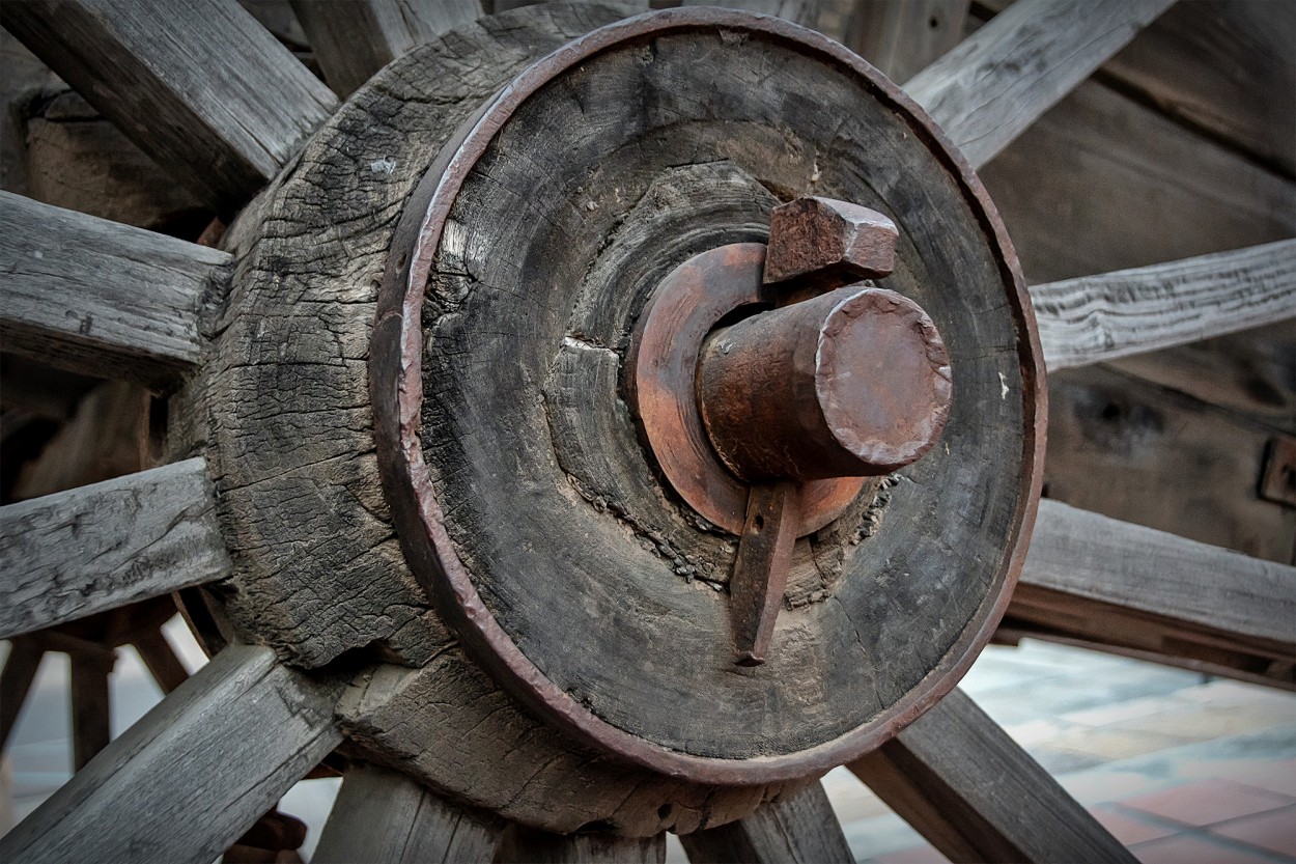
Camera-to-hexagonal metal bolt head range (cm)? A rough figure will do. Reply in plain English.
The camera sees the hexagonal metal bolt head at a depth of 61 cm.

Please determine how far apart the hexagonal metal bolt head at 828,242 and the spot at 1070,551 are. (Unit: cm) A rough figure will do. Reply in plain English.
The direct distance between the hexagonal metal bolt head at 828,242 and the spot at 1070,551 works out to 26 cm.

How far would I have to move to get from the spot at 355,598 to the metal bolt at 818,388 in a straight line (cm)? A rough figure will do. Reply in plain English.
Between the spot at 355,598 and the metal bolt at 818,388, the distance is 17 cm.

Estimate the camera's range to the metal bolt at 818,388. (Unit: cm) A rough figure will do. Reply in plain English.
The distance from the camera to the metal bolt at 818,388 is 57 cm.

